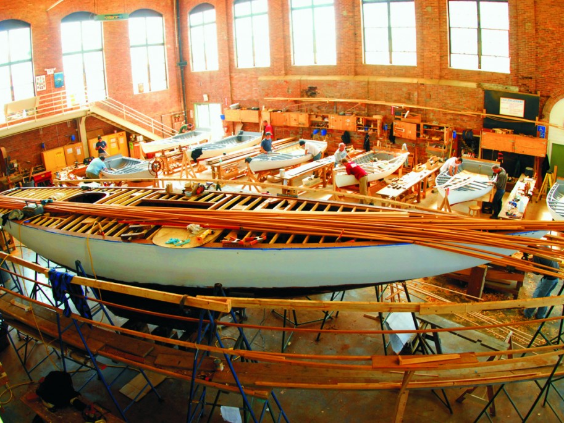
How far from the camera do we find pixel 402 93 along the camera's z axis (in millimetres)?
19445

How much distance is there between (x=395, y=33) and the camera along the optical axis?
64.4ft

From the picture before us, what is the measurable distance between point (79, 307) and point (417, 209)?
5.76 m

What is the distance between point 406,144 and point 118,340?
1423 centimetres

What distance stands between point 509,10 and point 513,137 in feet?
12.7

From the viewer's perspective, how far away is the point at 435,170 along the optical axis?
16.7 meters

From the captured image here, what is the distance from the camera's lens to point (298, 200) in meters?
9.66

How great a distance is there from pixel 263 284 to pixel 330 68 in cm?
1493

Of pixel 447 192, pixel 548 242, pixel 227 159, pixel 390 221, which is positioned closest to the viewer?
pixel 548 242

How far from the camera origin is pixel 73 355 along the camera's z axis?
7.63 m

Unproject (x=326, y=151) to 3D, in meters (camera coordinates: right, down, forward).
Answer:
(1.83, -2.46, 22.00)

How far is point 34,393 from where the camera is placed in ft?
23.4

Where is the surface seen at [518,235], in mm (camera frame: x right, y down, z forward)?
(3428, 349, 7709)

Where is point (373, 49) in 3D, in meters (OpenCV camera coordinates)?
(3.49, -6.17, 20.38)

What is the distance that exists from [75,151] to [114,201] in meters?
11.7

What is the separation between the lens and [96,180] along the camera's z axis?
44.7 feet

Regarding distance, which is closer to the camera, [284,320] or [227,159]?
[284,320]

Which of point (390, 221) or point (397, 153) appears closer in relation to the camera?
point (390, 221)

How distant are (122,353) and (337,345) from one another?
3.48 meters

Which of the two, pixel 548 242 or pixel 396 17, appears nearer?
pixel 548 242

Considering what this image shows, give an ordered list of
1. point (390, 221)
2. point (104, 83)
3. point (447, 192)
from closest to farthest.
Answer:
point (390, 221) → point (447, 192) → point (104, 83)

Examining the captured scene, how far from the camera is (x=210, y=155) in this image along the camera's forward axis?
18763 millimetres

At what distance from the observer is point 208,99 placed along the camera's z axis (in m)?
25.2
